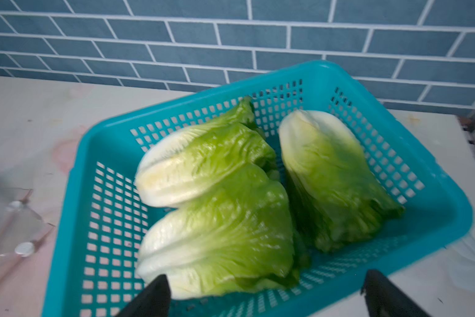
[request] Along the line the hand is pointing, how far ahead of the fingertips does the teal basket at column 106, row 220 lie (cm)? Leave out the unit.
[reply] 11.4
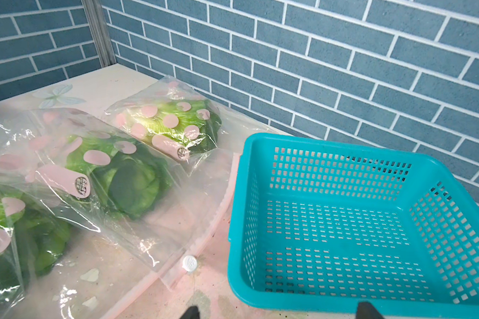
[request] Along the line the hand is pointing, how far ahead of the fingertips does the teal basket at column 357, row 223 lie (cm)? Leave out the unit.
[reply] 30.0
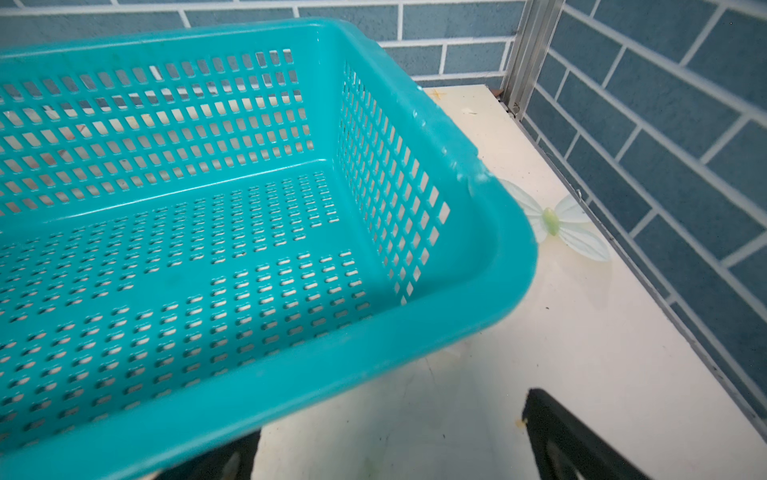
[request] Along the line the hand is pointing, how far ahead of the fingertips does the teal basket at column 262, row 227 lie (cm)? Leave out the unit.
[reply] 15.0
